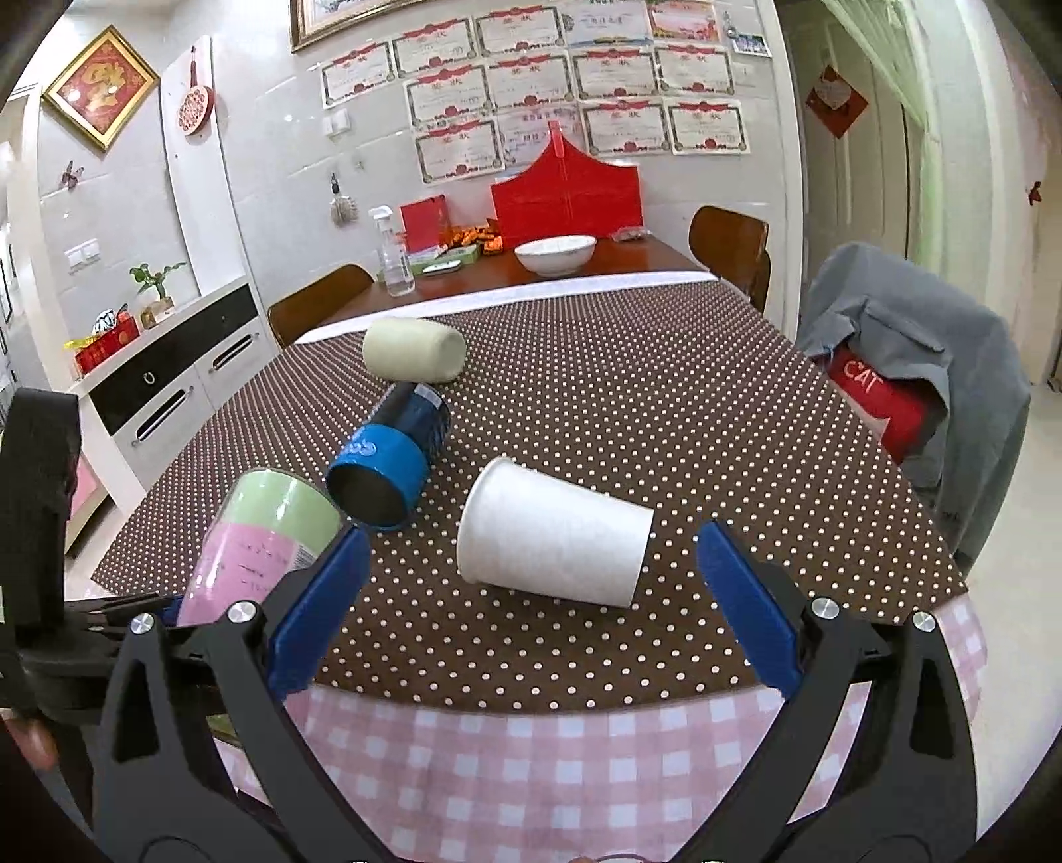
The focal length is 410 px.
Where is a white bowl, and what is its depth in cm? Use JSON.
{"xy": [556, 254], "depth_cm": 75.0}
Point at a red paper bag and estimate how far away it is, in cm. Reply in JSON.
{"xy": [566, 191], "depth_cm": 101.6}
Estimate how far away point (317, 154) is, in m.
1.114
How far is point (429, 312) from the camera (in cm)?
70.8
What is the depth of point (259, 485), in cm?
16.7
